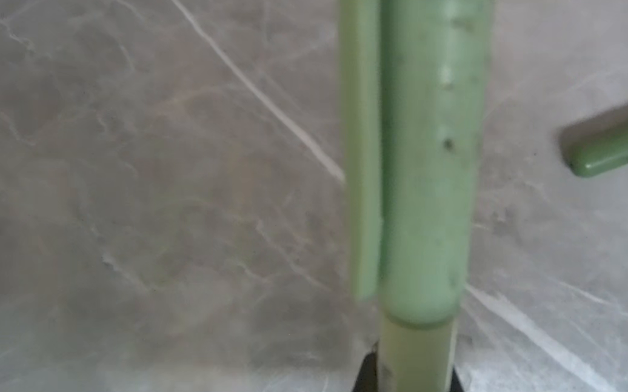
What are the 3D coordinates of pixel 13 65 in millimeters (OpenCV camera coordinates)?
(-92, -40, 149)

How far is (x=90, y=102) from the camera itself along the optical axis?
0.475 feet

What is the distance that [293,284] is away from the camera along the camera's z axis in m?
0.134

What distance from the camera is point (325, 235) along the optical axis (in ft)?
0.430

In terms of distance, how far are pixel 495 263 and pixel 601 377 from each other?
0.151ft

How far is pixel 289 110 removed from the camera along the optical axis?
0.429 feet

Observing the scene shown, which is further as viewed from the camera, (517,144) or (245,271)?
(245,271)

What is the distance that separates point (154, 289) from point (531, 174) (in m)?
0.121

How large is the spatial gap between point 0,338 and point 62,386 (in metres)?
0.024

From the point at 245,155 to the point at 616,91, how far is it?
0.118 metres

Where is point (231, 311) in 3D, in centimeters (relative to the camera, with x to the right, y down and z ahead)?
(-2.3, 3.2, 13.9)

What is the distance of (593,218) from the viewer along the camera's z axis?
0.369 feet

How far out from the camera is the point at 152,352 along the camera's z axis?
0.146 meters

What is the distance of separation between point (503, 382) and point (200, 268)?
9.9 cm

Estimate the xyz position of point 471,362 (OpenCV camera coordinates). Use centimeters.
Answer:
(4.9, 4.8, 12.4)

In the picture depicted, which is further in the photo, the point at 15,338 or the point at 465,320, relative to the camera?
the point at 15,338

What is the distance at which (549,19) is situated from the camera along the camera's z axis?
11.1cm

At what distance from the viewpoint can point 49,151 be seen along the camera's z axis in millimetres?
149

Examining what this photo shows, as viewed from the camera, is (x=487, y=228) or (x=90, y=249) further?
(x=90, y=249)

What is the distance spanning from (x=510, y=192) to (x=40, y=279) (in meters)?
0.148

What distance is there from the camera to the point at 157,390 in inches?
5.75
